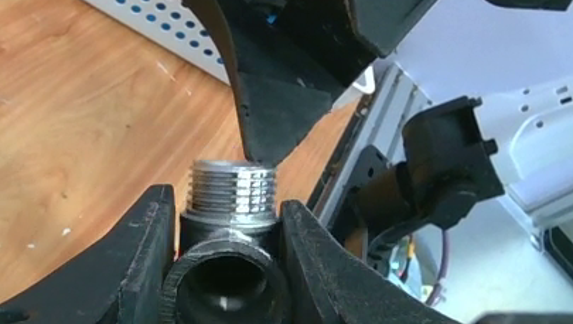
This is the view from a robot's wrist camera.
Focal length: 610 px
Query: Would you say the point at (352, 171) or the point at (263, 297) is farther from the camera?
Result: the point at (352, 171)
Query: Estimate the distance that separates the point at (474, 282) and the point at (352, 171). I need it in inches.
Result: 7.8 in
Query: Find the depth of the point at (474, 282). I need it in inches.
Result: 27.6 in
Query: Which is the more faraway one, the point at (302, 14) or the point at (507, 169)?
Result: the point at (507, 169)
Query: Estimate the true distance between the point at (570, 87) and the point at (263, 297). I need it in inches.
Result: 16.9 in
